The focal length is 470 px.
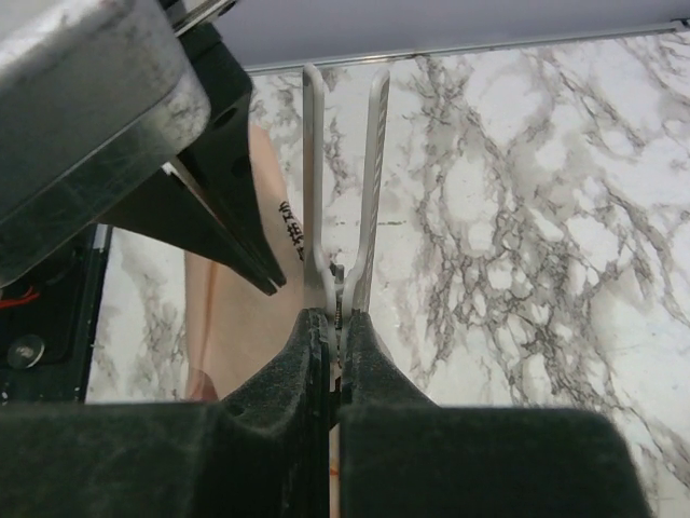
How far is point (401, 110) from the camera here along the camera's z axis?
0.510 m

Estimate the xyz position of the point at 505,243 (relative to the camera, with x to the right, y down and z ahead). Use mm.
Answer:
(148, -14, 427)

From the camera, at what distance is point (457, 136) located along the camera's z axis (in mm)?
490

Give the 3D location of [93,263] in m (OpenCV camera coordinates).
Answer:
(-0.236, 0.005, 0.444)

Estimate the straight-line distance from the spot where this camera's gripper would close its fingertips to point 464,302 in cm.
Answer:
27.5

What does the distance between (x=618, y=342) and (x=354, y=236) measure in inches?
9.57

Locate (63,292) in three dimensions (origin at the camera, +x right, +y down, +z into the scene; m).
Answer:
(-0.253, 0.031, 0.426)

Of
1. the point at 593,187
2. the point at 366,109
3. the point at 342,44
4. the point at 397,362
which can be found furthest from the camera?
the point at 342,44

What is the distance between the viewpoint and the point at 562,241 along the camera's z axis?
1.391 feet

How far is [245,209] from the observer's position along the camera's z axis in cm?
16.6

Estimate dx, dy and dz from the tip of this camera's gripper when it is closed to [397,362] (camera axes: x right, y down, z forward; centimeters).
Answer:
(4.4, 6.5, 23.3)

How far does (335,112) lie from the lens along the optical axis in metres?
0.516

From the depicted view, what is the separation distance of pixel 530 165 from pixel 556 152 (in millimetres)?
33

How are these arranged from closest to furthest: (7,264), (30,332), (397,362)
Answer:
(7,264)
(397,362)
(30,332)

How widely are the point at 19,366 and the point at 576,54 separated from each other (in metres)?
0.650

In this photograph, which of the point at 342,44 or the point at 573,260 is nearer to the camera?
the point at 573,260

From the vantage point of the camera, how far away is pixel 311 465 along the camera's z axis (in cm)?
6.8

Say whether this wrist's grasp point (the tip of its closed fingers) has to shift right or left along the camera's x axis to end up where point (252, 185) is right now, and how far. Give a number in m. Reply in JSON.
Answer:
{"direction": "left", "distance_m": 0.031}

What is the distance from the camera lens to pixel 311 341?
0.113 metres

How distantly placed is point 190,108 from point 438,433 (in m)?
0.053

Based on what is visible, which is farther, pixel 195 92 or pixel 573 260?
pixel 573 260

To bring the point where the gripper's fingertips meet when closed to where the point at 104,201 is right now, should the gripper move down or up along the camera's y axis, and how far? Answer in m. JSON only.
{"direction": "up", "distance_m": 0.028}

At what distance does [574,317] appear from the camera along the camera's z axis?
1.277 ft

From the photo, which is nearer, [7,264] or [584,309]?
[7,264]

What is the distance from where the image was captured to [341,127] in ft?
1.658

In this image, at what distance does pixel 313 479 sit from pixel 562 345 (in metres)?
0.361

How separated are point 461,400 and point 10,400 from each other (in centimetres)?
36.8
